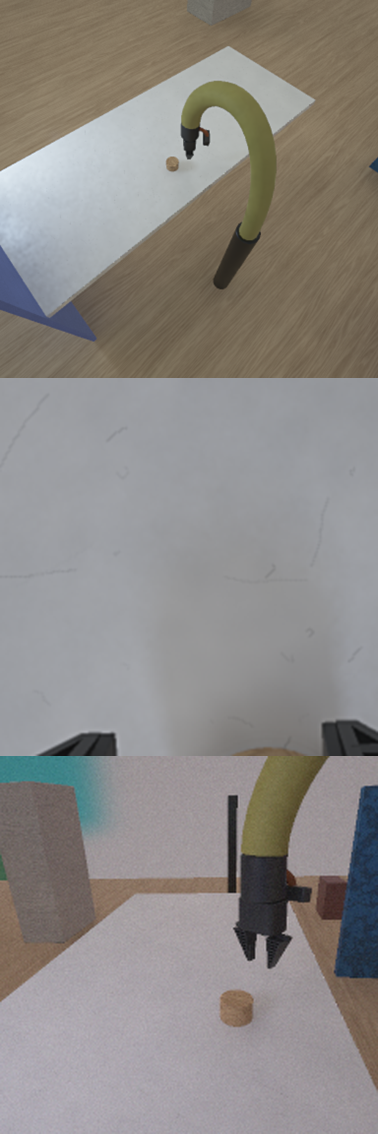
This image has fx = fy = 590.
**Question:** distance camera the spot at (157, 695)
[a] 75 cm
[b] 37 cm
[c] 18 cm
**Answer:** c

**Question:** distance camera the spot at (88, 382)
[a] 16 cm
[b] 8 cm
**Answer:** a

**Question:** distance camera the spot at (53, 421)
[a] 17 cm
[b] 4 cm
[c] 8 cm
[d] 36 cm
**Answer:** a

